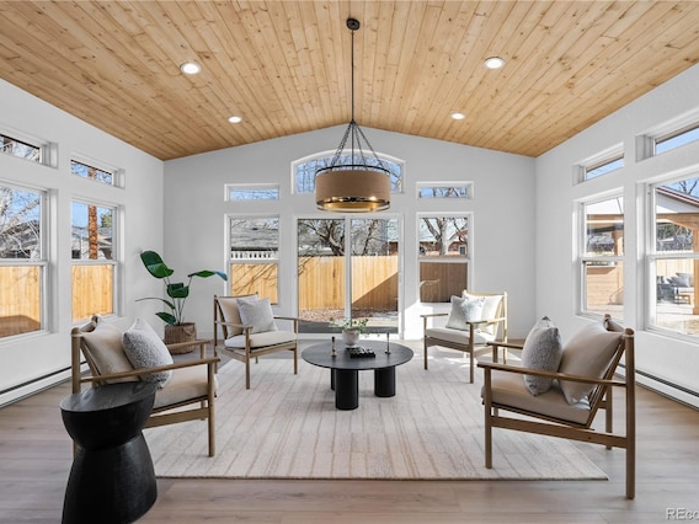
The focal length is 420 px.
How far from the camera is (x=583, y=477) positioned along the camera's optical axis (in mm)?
2373

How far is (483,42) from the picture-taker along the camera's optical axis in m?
3.39

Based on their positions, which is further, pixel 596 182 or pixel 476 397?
pixel 596 182

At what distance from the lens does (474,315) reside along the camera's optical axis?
475cm

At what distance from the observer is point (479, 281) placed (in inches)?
249

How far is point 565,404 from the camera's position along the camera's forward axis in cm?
238

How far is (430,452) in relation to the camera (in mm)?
2702

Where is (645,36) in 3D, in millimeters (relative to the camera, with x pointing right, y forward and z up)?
(2122, 3007, 1619)

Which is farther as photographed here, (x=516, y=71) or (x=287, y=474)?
(x=516, y=71)

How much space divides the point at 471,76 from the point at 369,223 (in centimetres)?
285

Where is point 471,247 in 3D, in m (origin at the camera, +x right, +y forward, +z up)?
(1.86, 6.38, 0.21)

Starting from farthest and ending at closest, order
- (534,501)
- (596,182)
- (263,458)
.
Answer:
(596,182) > (263,458) > (534,501)

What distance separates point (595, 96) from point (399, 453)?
3.80 meters

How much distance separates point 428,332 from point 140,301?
3982 millimetres

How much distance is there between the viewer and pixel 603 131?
184 inches

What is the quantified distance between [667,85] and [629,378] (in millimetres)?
2891

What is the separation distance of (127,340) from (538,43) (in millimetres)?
3663

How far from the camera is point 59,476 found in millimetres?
2432

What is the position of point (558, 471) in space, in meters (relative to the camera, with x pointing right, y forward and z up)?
(1.21, 2.43, -1.22)

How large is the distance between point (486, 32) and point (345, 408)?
10.4ft

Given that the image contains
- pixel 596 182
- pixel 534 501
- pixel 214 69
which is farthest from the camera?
pixel 596 182

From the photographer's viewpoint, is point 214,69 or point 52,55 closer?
point 52,55

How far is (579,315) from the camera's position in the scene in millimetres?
5315
